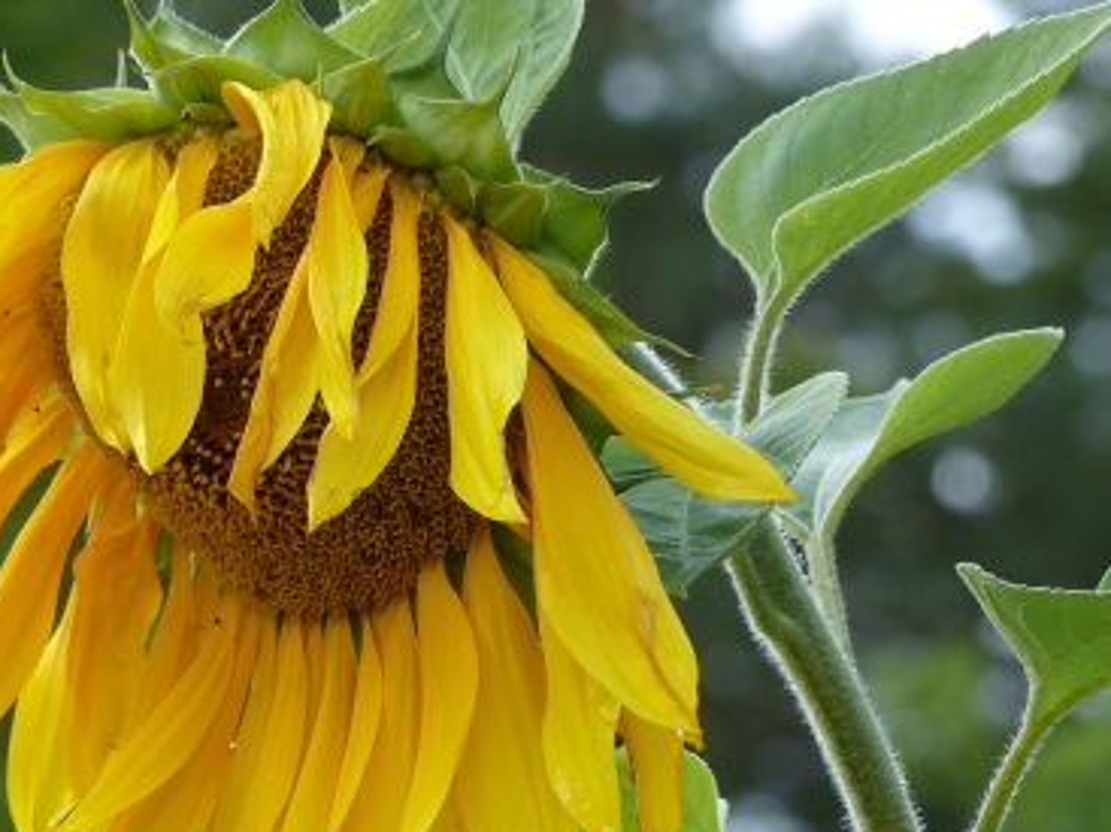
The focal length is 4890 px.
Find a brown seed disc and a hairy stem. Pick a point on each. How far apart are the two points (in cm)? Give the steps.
Brown seed disc: pixel (280, 500), depth ≈ 110.0 cm
Hairy stem: pixel (870, 800), depth ≈ 105.6 cm
Offset across the image ≈ 14.4 cm
Depth offset = 110.0 − 105.6 = 4.4 cm
Total distance = √(offset across the image² + depth offset²) = √(14.4² + 4.4²) = 15.1 cm
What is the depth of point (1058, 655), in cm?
108.6
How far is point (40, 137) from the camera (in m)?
1.08
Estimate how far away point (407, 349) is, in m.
1.03
